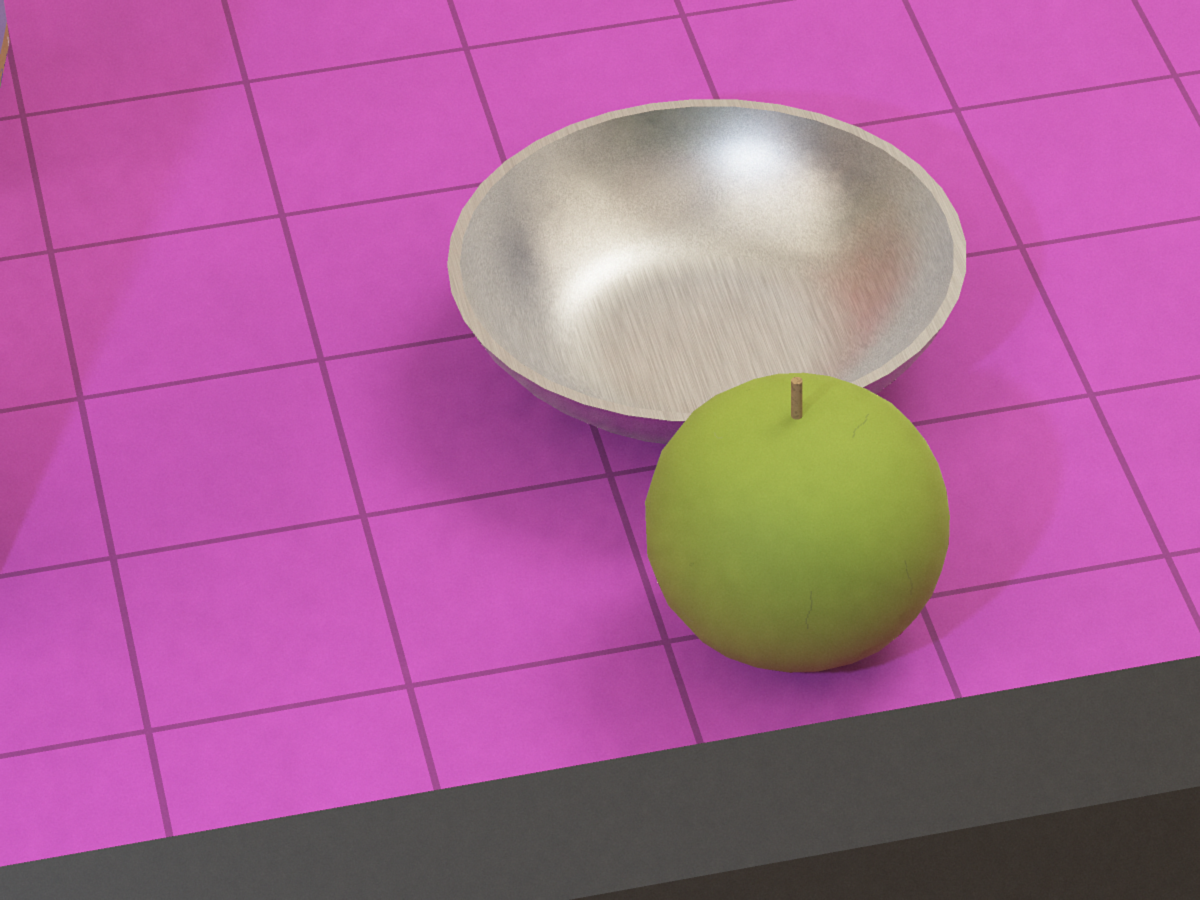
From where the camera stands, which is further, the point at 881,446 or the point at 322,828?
the point at 881,446

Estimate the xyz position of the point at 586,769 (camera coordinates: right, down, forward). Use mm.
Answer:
(-2, 36, 501)

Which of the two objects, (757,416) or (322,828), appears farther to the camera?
(757,416)

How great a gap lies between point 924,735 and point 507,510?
559 millimetres

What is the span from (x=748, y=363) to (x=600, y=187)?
6.6 centimetres

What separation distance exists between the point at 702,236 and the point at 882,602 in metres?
0.172

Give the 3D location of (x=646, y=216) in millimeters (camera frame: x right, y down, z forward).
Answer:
(12, -59, 1126)

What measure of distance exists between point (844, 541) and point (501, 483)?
4.78 inches

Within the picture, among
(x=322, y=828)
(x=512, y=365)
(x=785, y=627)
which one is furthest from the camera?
(x=512, y=365)

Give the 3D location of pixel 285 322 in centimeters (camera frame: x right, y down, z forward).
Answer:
(-7.8, -3.2, 111.5)

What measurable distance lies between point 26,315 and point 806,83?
217 millimetres

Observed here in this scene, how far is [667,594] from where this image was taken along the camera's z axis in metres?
0.999

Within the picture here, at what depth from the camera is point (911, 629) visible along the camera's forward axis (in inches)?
40.32

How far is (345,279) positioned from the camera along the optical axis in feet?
3.699

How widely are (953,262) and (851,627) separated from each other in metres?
0.128

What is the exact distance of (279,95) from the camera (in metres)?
1.187

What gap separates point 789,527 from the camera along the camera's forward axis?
972 millimetres

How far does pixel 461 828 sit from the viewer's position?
495 millimetres

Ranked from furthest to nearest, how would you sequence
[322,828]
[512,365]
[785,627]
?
[512,365] → [785,627] → [322,828]

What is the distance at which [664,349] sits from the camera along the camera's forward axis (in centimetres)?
109.6

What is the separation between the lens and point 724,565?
97.7 cm

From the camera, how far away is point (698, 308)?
3.635ft

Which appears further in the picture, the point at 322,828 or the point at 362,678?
the point at 362,678
